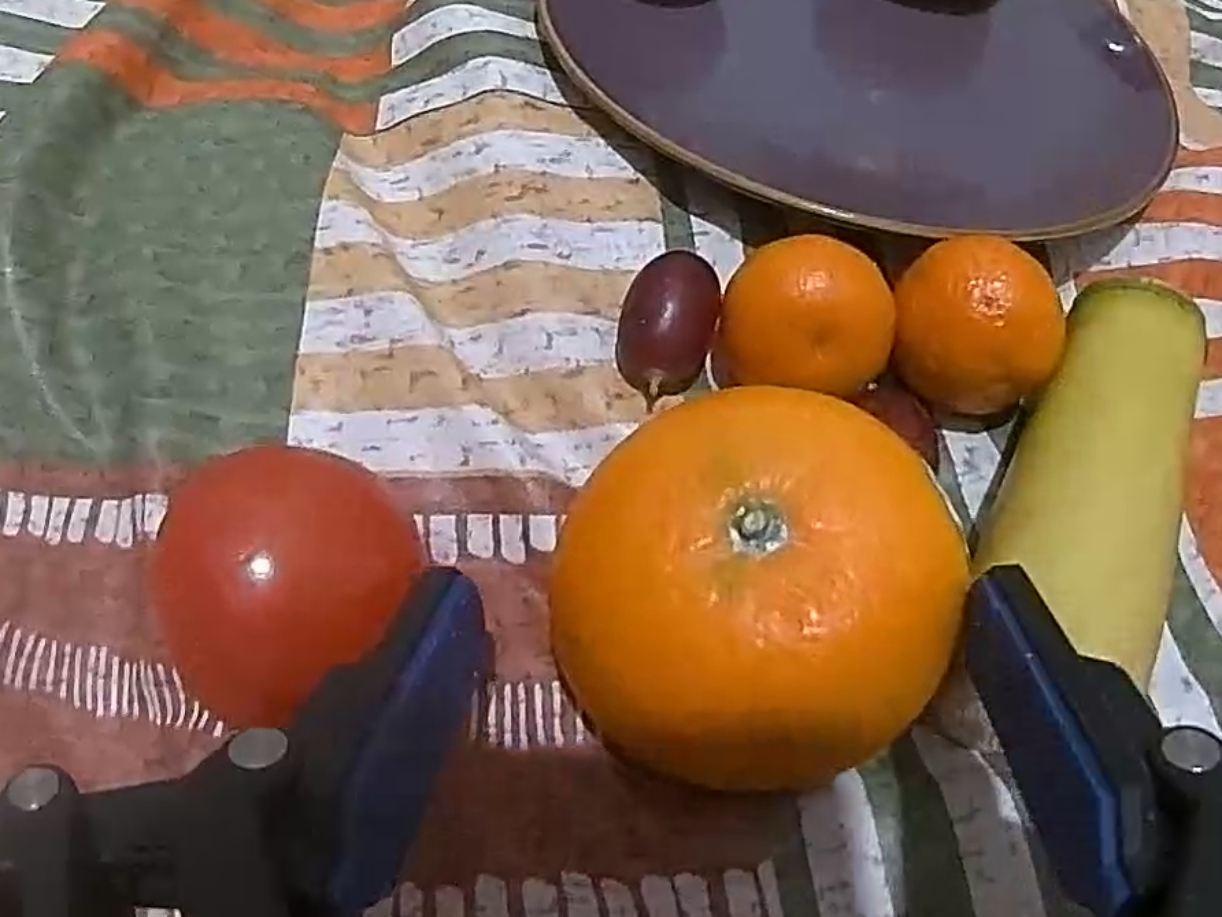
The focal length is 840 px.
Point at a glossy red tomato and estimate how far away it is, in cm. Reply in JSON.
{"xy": [281, 569], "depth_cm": 10.2}
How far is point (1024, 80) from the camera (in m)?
0.245
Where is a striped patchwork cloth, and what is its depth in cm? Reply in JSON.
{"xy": [174, 130], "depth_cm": 17.3}
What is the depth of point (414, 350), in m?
0.158
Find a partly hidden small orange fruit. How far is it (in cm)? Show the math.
Location: (981, 328)
Opposite edges: (978, 416), (981, 235)
Apparent span = sqrt((981 - 978)^2 + (416 - 235)^2) = 181 px
Real span: about 3.7 cm
Depth = focal length * real span / apparent span = 840 * 3.7 / 181 = 17.2 cm
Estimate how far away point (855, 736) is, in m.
0.104
